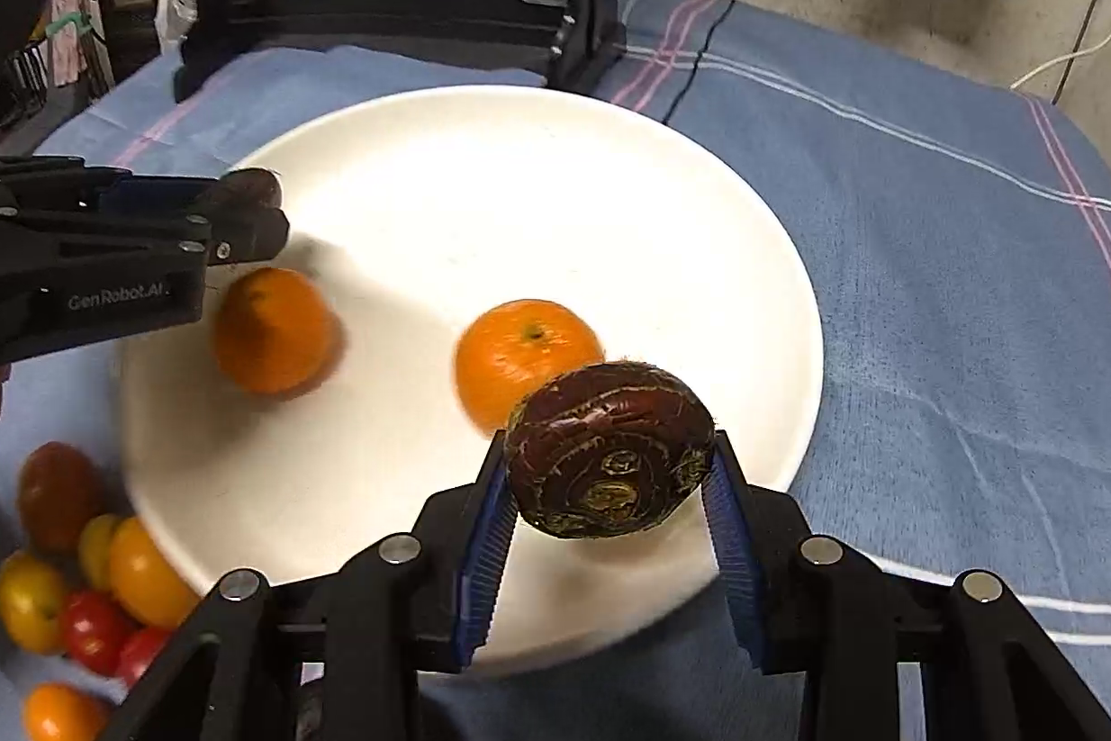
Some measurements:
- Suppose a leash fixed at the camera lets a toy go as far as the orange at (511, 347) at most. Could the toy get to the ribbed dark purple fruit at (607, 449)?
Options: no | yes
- yes
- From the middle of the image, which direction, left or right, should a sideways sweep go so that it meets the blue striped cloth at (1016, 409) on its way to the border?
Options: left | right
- right
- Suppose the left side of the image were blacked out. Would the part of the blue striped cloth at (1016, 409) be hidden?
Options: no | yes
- no
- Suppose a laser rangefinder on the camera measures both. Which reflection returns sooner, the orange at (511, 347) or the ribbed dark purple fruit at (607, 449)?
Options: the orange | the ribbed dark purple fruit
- the ribbed dark purple fruit
